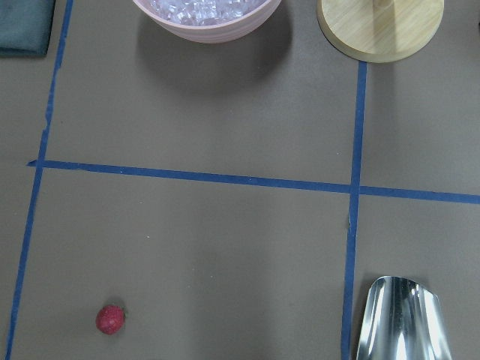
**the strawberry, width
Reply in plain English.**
My estimate is 3.2 centimeters.

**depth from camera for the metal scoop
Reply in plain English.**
Estimated at 36.7 centimeters.

